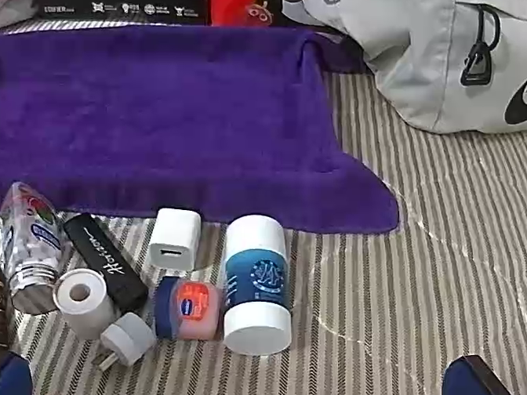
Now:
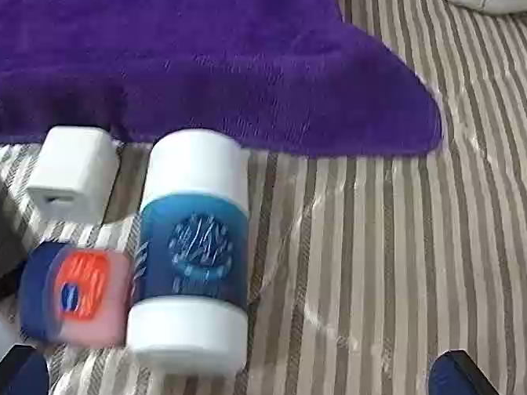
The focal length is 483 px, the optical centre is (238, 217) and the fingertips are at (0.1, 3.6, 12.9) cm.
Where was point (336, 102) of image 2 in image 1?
[335, 201]
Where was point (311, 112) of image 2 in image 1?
[321, 207]
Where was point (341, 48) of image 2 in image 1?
[339, 167]
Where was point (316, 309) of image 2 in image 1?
[325, 319]
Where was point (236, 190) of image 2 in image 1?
[282, 249]
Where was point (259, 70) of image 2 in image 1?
[290, 181]
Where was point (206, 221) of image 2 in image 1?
[269, 264]
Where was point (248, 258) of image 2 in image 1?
[287, 287]
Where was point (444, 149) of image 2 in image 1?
[400, 228]
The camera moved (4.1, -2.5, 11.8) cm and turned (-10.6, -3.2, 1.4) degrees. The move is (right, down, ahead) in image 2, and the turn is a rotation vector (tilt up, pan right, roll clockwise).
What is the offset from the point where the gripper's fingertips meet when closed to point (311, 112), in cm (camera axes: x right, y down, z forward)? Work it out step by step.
Same point in image 1: (321, 207)
Lens distortion: small
Corrected for the turn = (321, 207) rotated by (10.6, 3.2, -1.4) degrees = (350, 113)
Disparity in x = 350 - 311 = 39 px
Pixels from centre = 350 - 238 = 112 px
Depth = (focal length · move right - pixels from centre · move ahead) / disparity = (483 · 4.1 - 112 · 11.8) / 39 = (1980.3 - 1321.6) / 39 = 658.7 / 39 = 16.9 cm
Right of the camera = (x - centre x) · depth / focal length = (311 - 238) · 16.9 / 483 = 2.6 cm
Down from the camera = (y - centre y) · depth / focal length = (112 - 217) · 16.9 / 483 = -3.7 cm
Offset = (right, down, depth) - fingertips = (2.6, -3.7, 16.9) - (0.1, 3.6, 12.9) = (2.5, -7.3, 4.0) cm
Between the fingers? no
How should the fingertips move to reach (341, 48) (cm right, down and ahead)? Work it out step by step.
Same point in image 1: (339, 167)
Lens distortion: too large to triangulate
Depth ≈ 17.1 cm
Right of the camera ≈ 3.9 cm
Down from the camera ≈ -6.4 cm
Offset = (right, down, depth) - fingertips = (3.9, -6.4, 17.1) - (0.1, 3.6, 12.9) = (3.8, -10.0, 4.2) cm
Between the fingers? no
